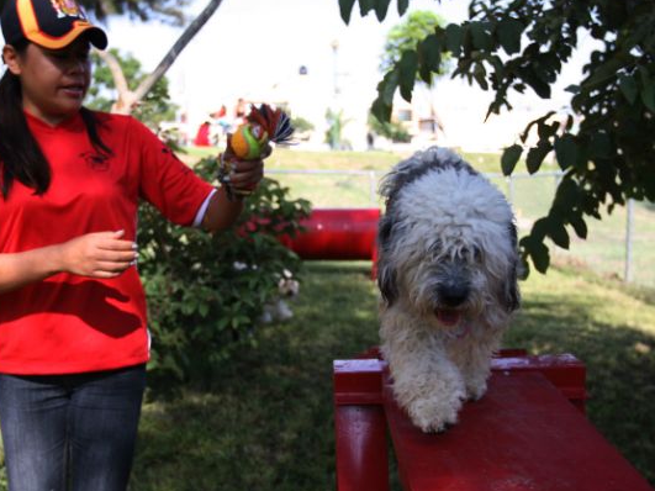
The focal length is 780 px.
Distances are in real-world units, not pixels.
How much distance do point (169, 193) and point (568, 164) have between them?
149 cm

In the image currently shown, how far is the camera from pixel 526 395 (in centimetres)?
300

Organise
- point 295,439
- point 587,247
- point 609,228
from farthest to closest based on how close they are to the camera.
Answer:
point 609,228
point 587,247
point 295,439

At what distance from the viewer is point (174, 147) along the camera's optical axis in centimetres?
578

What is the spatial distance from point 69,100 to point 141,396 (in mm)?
1069

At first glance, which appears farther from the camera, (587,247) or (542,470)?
(587,247)

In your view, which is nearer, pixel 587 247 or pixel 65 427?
pixel 65 427

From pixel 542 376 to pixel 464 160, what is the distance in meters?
0.95

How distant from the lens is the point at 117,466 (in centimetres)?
271

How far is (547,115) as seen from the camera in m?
3.31

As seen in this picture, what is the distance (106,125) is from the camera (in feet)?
9.10

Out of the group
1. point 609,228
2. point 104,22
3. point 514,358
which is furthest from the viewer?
point 609,228

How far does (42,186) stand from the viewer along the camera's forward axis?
8.25ft

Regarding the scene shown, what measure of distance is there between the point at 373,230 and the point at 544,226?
6.53 metres

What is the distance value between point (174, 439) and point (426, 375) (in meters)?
3.16

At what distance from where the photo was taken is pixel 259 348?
7659 mm

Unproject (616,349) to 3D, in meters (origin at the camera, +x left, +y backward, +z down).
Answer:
(-2.88, -7.79, 1.04)

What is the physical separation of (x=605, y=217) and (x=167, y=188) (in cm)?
1782

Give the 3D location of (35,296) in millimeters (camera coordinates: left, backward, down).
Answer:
(965, -2568, 169)

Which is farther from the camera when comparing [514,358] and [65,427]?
[514,358]

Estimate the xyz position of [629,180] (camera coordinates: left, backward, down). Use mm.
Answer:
(-1523, -3960, -326)

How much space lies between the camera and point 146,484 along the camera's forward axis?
474 centimetres

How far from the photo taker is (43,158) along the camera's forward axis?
2.53 metres
